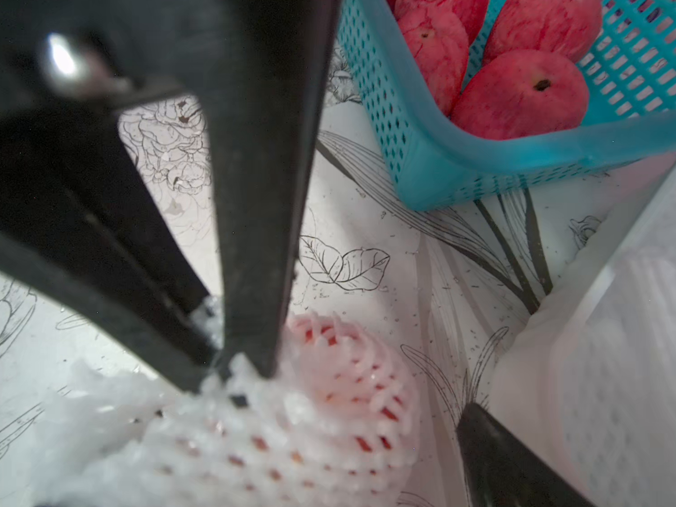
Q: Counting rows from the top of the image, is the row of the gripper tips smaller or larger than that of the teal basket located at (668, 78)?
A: The row number is larger for the gripper tips.
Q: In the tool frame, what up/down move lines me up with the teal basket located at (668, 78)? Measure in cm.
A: Shift 9.5 centimeters up.
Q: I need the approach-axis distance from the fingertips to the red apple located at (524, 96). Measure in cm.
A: I'd say 13.2 centimeters.
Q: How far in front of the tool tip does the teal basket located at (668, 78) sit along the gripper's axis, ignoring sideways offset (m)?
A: It's 0.190 meters.
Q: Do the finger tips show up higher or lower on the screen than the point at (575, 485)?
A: In the picture, the finger tips appear higher than the point at (575, 485).
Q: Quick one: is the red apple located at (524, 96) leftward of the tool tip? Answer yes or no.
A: No.
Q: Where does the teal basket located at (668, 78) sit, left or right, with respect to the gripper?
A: The answer is right.
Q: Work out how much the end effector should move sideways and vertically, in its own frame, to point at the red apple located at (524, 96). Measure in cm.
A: It's 12.1 centimeters right and 8.5 centimeters up in the gripper's frame.
